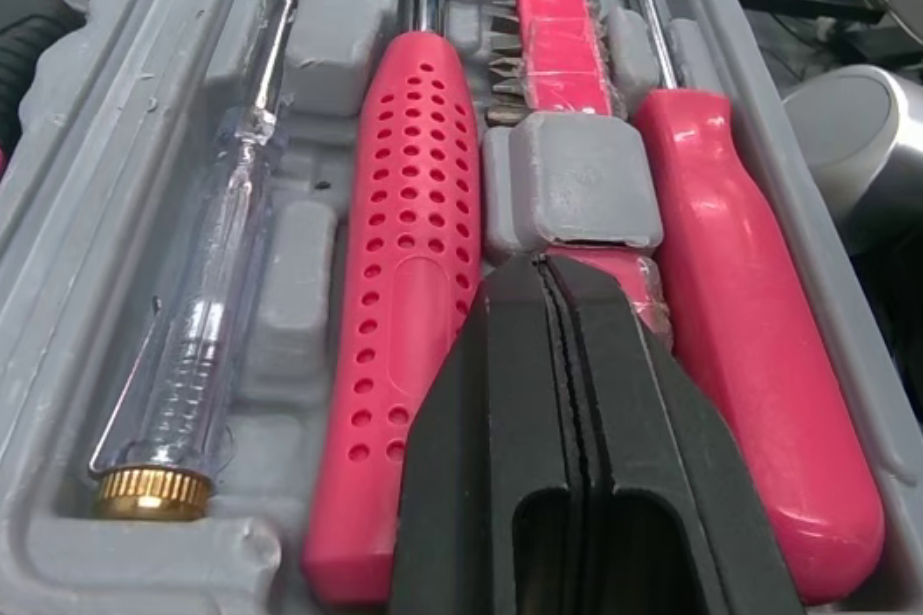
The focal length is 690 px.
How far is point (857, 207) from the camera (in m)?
0.251
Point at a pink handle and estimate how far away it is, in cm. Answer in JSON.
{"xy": [747, 334], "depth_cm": 9.8}
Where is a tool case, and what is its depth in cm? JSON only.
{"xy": [48, 282], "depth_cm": 9.0}
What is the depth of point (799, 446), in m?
0.087
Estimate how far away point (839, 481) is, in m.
0.085
